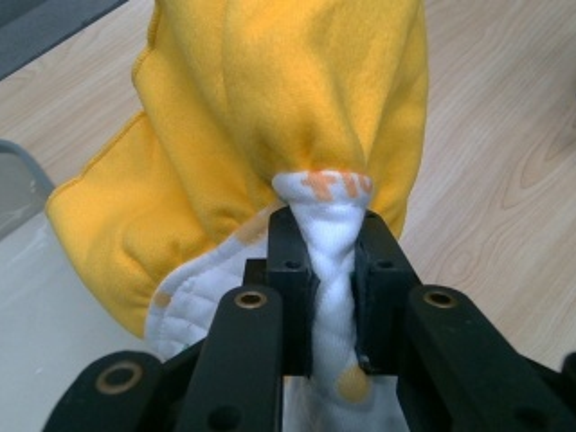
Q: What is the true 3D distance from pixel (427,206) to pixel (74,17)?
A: 147.6 cm
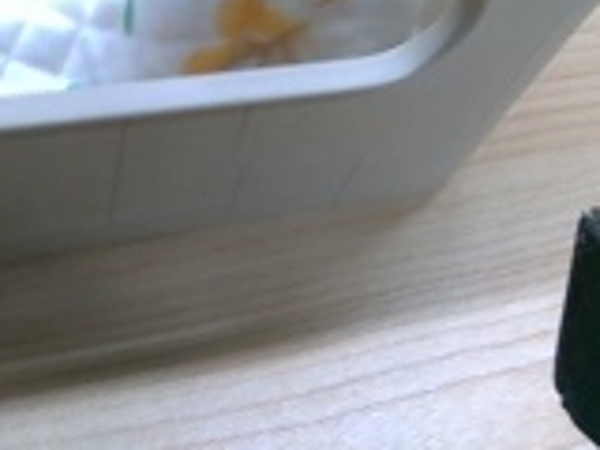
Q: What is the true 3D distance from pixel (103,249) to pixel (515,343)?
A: 8.7 cm
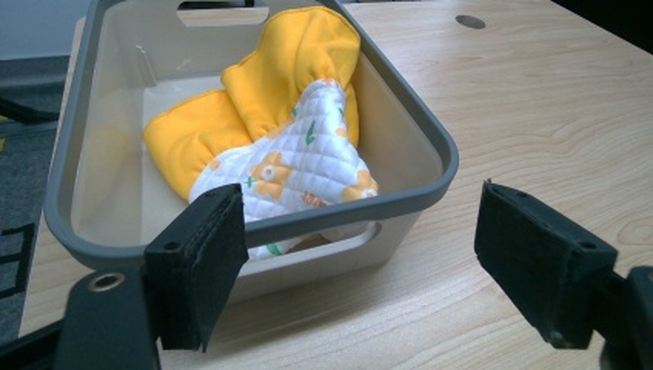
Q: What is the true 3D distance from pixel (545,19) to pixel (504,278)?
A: 67.0 cm
